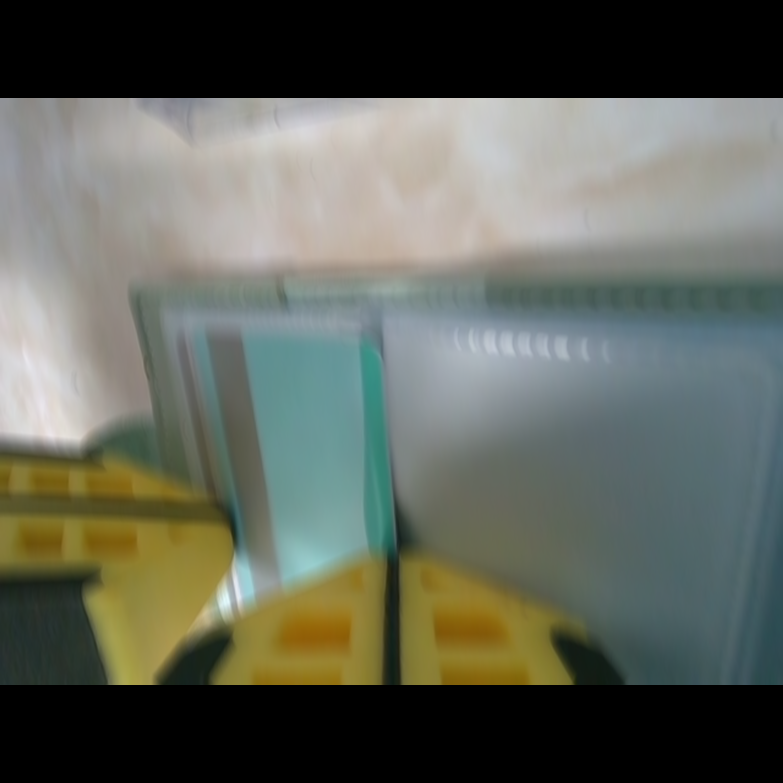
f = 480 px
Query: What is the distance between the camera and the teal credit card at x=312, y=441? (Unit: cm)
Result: The range from the camera to the teal credit card at x=312, y=441 is 9.7 centimeters.
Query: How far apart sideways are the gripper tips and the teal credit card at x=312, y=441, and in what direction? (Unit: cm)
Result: Lining my fingers up with the teal credit card at x=312, y=441 takes a sideways move of 1.7 centimeters left.
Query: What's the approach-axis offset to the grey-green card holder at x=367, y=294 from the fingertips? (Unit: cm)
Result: Along the gripper's pointing direction, the grey-green card holder at x=367, y=294 lies ahead of the fingertips by 1.9 centimeters.
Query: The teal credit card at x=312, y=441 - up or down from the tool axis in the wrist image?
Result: In the wrist camera image, pointing straight at the teal credit card at x=312, y=441 requires the gripper to move up.
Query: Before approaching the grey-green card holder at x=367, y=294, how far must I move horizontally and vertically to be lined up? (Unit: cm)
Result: Aligning the claw with the grey-green card holder at x=367, y=294 in the tool frame takes 0.5 centimeters left and 5.1 centimeters up.
